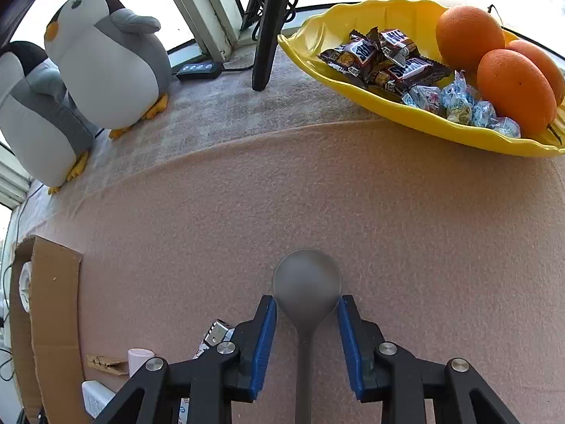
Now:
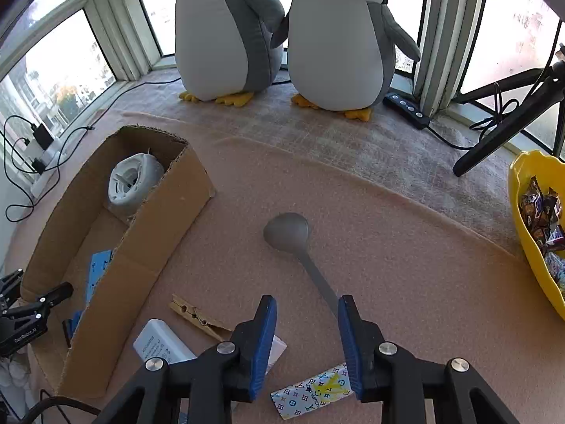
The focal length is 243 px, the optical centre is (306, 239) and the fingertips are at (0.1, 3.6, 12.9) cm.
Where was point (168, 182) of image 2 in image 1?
[37, 274]
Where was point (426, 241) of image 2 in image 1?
[231, 178]
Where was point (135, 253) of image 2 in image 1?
[49, 339]
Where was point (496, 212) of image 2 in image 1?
[322, 92]
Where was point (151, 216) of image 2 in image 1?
[41, 306]
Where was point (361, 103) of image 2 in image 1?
[150, 99]
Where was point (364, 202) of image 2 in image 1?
[167, 183]
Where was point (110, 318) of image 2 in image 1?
[64, 396]
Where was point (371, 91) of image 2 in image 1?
[148, 84]
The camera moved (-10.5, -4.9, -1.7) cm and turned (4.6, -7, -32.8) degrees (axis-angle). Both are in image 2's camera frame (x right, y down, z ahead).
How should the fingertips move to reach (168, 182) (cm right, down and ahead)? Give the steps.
In image 1: (37, 274)
Lens distortion: too large to triangulate
Depth ≈ 15.9 cm
Right of the camera ≈ -10.5 cm
Down from the camera ≈ -4.3 cm
From the fingertips = (right, down, depth) - fingertips = (-10.5, -4.3, 15.9) - (0.1, 3.6, 12.9) = (-10.6, -7.9, 3.0) cm
Would the fingertips close on that exact spot? no
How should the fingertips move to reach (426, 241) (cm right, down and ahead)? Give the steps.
In image 1: (231, 178)
Lens distortion: too large to triangulate
Depth ≈ 18.8 cm
Right of the camera ≈ 10.1 cm
Down from the camera ≈ 0.1 cm
From the fingertips = (right, down, depth) - fingertips = (10.1, 0.1, 18.8) - (0.1, 3.6, 12.9) = (10.0, -3.5, 5.9) cm
Would the fingertips close on that exact spot? no
